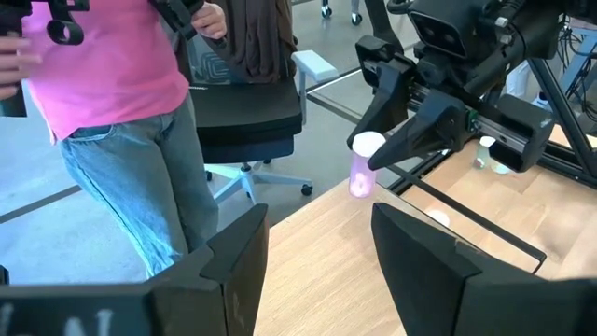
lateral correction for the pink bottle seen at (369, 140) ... 5.1 centimetres to the right.
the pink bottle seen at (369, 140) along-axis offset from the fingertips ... 15.0 centimetres.
